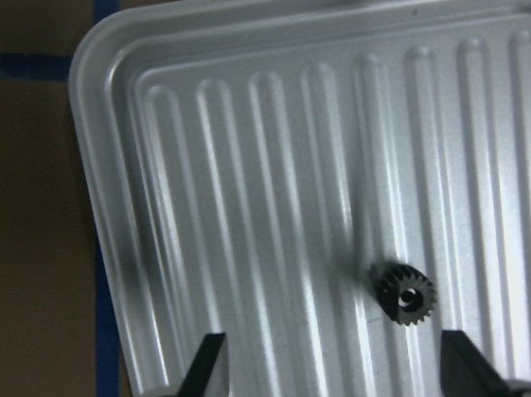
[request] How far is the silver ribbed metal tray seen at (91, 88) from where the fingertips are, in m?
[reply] 0.133 meters
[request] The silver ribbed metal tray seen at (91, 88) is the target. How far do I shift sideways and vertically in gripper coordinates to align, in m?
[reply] left by 0.091 meters, up by 0.095 meters
